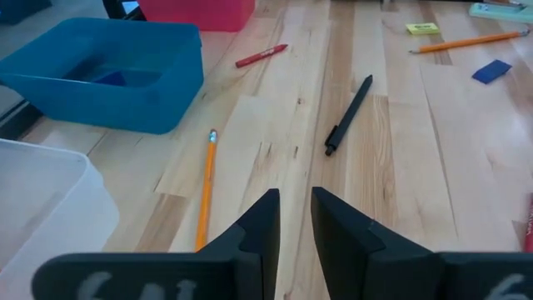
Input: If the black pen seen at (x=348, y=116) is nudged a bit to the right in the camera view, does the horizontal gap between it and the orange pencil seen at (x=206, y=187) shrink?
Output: no
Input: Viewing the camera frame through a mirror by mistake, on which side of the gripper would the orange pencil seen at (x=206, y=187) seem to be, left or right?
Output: right
